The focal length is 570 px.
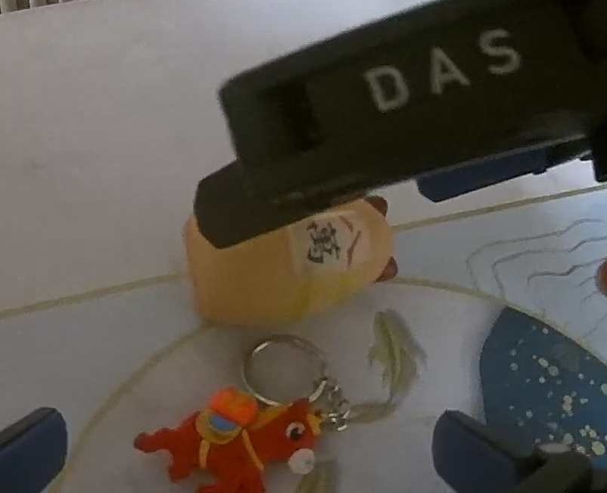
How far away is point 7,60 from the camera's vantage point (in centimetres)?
32.1

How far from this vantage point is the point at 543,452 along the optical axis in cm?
9.6

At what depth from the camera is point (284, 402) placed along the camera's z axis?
0.18 meters

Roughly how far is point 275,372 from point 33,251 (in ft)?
0.37

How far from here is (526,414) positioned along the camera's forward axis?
19.1cm

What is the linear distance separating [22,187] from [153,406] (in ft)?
0.43

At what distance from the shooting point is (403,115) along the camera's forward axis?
7.3cm

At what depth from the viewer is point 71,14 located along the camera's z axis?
0.37m

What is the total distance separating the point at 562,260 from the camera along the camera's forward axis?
252 millimetres

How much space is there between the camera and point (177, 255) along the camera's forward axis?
0.22m

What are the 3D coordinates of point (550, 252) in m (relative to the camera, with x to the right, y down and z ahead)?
(0.119, 0.001, 0.254)

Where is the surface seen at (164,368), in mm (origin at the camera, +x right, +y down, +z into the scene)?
(-47, 42, 187)

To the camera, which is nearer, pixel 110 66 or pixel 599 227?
pixel 599 227

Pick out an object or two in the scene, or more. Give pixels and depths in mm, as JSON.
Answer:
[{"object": "red horse keychain", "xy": [240, 444], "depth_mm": 157}, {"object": "blue patterned mat", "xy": [554, 395], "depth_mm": 198}]

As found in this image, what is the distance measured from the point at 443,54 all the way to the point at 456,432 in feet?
0.28

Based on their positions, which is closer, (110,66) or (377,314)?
(377,314)

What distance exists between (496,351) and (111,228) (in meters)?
0.17

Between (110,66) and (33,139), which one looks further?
(110,66)
